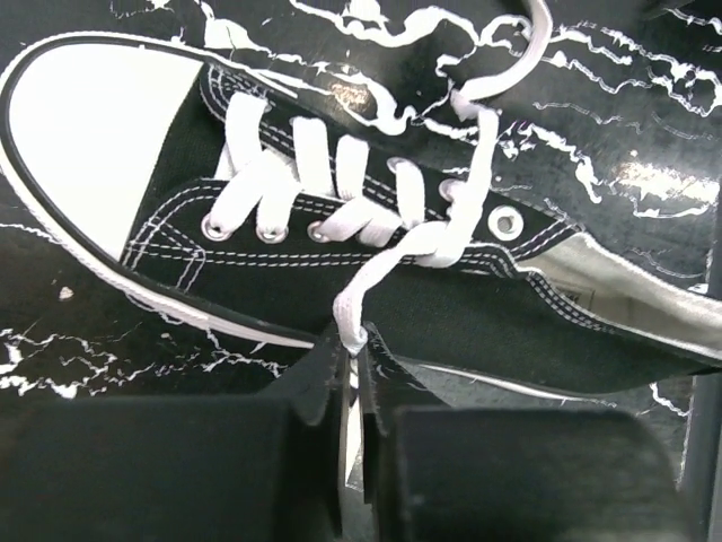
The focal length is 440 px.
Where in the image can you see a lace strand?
(389, 263)

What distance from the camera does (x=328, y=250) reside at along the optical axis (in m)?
0.145

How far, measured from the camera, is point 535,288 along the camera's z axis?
0.482 feet

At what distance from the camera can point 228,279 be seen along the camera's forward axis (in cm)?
14.5

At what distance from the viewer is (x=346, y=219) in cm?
12.7

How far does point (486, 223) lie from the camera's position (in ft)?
0.404

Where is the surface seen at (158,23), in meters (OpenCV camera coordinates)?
(-0.083, -0.102, 0.177)

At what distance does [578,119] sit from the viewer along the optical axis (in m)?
0.213

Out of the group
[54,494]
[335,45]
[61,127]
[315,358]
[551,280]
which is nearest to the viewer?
[54,494]

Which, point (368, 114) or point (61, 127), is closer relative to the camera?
point (61, 127)

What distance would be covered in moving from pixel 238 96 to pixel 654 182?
205mm

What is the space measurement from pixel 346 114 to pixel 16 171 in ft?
0.395

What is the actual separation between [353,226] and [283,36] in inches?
4.34

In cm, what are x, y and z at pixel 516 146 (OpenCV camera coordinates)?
(7.2, -6.0, 20.5)

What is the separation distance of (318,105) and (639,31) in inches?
6.74

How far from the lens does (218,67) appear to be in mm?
142

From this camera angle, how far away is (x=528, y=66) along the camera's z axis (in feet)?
0.680

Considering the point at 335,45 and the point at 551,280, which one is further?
the point at 335,45
